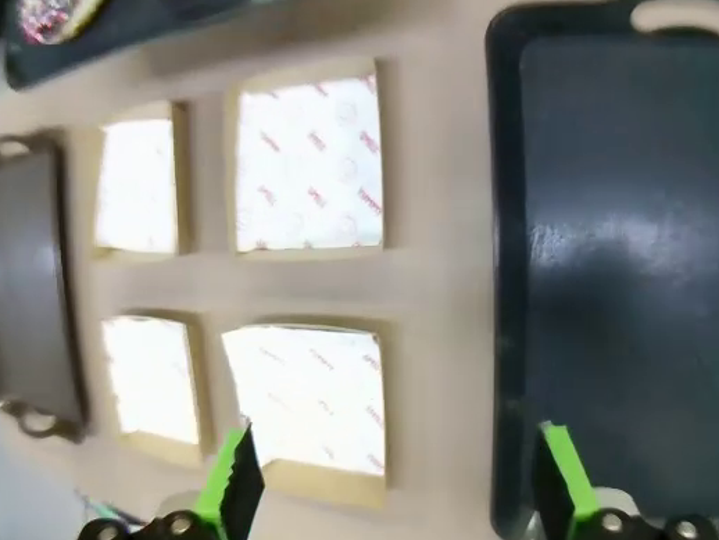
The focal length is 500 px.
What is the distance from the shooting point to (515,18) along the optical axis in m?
0.296

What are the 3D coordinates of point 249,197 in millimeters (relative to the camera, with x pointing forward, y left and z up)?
(419, 94, 62)

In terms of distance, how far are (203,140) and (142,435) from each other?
32.0cm

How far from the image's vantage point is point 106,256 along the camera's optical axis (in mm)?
503

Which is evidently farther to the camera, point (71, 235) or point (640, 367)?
point (71, 235)

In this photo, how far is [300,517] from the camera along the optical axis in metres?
0.441

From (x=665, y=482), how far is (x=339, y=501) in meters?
0.276

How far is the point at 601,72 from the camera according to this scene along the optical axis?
295mm

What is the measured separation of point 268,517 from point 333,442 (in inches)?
5.14

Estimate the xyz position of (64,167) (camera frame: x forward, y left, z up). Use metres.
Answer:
(0.524, 0.353, 0.127)

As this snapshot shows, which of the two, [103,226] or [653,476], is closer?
[653,476]

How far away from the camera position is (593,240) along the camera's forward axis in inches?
12.22

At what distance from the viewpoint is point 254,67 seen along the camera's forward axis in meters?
0.406

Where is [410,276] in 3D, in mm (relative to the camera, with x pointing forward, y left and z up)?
(370, -37, -5)

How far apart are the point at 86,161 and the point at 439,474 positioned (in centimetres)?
48.9

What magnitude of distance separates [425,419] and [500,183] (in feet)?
0.618

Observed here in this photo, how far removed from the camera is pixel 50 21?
0.984 feet

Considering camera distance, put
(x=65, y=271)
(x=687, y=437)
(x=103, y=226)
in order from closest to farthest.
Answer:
(x=687, y=437) → (x=103, y=226) → (x=65, y=271)

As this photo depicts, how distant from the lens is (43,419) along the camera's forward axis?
23.81 inches

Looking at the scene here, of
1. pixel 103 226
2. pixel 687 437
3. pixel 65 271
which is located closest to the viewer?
pixel 687 437

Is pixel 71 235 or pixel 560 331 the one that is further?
pixel 71 235

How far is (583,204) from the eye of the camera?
31.1 centimetres

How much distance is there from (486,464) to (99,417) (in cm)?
46.2
